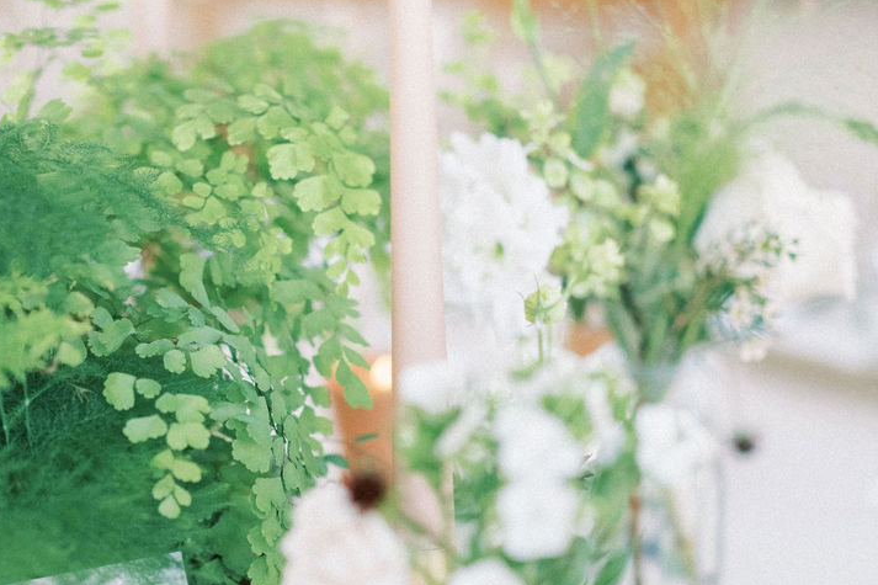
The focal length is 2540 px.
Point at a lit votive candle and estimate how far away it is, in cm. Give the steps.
Pixel: (367, 420)
Edge pixels: (367, 474), (377, 355)
Span in the image = sqrt((377 - 367)**2 + (474 - 355)**2) = 119 px
Real span ~ 5.2 cm
Depth = focal length * real span / span in the image = 2540 * 5.2 / 119 = 111.0 cm
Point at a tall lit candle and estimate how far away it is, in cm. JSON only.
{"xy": [414, 9], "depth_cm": 91.0}
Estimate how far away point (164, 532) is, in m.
0.931
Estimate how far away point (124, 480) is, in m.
0.924
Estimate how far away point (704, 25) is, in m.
1.180
